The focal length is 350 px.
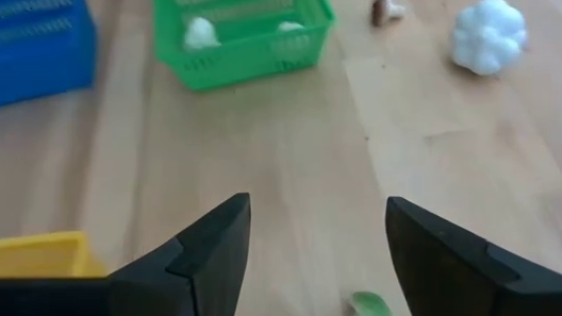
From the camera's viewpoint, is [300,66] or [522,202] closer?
[522,202]

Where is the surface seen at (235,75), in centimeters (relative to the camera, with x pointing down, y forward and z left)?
(-7.6, 31.5, 4.1)

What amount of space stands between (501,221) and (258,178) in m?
0.182

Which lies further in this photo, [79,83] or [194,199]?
[79,83]

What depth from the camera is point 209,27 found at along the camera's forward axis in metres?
0.329

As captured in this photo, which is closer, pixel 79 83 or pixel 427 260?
pixel 427 260

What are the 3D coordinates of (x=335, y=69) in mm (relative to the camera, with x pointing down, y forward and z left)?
(-86, 330, -53)

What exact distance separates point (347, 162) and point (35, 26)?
0.367 m

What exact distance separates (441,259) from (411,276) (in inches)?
0.64

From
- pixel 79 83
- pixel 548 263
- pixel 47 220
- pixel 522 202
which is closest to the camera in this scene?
pixel 548 263

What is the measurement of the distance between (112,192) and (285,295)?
6.41 inches

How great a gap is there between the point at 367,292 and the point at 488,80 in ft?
0.741

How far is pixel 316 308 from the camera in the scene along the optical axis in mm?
226

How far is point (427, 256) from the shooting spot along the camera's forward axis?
0.081 metres

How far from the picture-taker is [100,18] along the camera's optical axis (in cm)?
40.2

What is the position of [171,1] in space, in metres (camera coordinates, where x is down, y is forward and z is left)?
(-0.155, 0.336, 0.108)

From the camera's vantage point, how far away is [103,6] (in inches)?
16.30

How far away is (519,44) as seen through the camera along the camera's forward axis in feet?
0.919

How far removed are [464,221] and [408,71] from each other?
0.488 ft

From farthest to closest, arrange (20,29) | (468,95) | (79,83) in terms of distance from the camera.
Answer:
(20,29), (79,83), (468,95)

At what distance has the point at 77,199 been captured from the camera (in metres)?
0.282

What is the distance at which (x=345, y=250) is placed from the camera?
243 millimetres

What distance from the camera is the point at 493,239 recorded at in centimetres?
23.7
